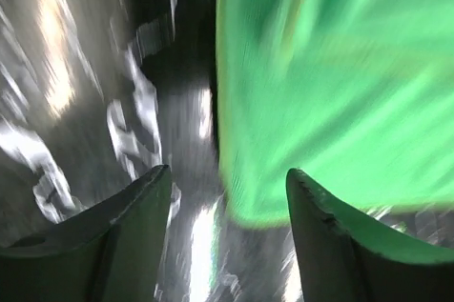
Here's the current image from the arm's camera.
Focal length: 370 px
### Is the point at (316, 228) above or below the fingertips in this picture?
below

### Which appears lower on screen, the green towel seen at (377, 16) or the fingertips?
the fingertips

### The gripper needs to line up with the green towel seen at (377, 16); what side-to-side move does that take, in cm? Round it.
7 to the right

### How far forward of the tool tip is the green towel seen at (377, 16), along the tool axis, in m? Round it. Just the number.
0.07

